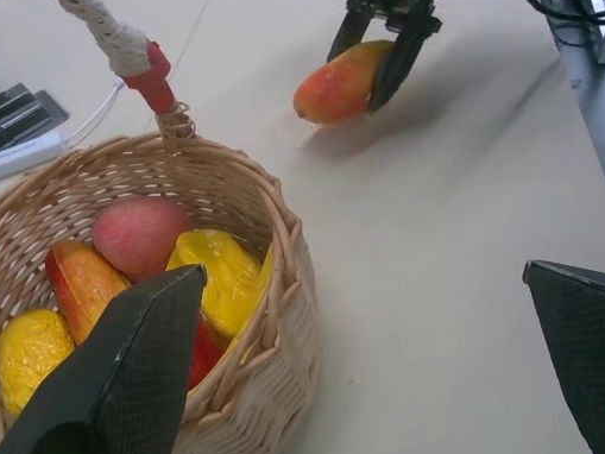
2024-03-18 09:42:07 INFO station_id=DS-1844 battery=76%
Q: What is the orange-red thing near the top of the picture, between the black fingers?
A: It looks like a mango, either real or a model of one.
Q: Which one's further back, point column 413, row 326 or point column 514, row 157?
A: point column 514, row 157
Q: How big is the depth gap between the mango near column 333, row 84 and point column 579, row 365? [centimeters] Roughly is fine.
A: 28cm
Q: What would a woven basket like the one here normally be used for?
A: It is normally used for holding and carrying things such as fruit.
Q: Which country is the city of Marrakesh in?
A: Morocco
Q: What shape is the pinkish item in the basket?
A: A rounded oval
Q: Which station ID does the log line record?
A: The station ID recorded is DS-1844.
